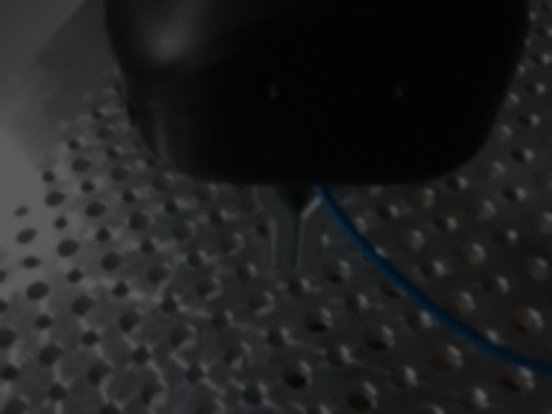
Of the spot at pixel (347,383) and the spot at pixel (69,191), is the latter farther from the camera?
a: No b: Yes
b
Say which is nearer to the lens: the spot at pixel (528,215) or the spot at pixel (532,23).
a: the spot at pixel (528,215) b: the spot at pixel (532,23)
a
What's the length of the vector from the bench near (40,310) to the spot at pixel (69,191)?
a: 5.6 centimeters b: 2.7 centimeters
a
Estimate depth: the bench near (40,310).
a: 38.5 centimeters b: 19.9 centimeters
b
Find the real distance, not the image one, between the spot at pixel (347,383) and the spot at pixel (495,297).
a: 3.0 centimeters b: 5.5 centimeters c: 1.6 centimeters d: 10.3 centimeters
b
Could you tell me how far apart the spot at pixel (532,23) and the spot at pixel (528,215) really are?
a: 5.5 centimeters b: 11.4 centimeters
b
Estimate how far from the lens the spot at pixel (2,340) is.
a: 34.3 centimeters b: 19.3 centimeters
b
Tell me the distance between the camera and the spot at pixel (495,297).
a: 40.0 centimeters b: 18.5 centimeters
b
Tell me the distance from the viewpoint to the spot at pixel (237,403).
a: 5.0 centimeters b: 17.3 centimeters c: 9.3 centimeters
b
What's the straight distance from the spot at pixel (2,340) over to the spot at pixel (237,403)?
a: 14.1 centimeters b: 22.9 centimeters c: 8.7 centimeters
c
